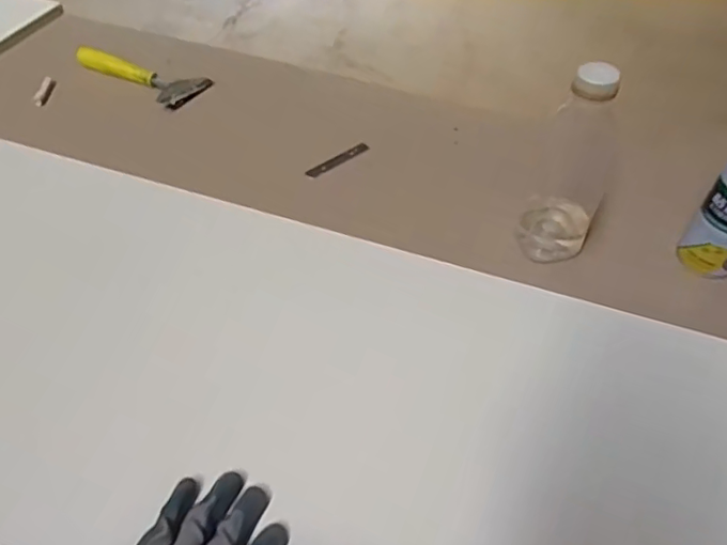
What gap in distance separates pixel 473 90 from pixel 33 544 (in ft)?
7.237

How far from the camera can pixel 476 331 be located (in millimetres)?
624

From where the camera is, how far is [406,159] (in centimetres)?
82.8

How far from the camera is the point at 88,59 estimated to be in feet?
3.029

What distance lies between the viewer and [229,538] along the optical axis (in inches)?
18.10

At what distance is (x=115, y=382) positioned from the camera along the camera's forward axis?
3.385 ft

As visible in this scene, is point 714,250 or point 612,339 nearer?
point 612,339

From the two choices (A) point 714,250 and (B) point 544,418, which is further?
(A) point 714,250

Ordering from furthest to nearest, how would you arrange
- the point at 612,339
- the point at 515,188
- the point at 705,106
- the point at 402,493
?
the point at 705,106 → the point at 515,188 → the point at 402,493 → the point at 612,339

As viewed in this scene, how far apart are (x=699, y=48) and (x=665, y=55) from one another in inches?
4.94

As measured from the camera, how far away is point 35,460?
936mm

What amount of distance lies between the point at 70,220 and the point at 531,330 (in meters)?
0.703

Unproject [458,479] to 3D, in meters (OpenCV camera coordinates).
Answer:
(0.095, 0.207, 0.603)

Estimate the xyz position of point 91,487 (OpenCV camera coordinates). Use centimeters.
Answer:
(-45.5, 36.0, 100.0)

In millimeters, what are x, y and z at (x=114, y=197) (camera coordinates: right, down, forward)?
(-397, -120, 954)

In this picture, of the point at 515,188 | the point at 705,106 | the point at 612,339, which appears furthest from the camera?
the point at 705,106

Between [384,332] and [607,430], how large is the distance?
0.247m

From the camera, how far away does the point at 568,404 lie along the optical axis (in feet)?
1.839

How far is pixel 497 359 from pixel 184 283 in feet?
1.926

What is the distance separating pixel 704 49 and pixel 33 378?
2688 millimetres

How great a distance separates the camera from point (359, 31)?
2.711 metres

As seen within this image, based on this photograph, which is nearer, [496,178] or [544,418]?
[544,418]

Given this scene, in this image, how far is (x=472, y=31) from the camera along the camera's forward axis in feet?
8.776
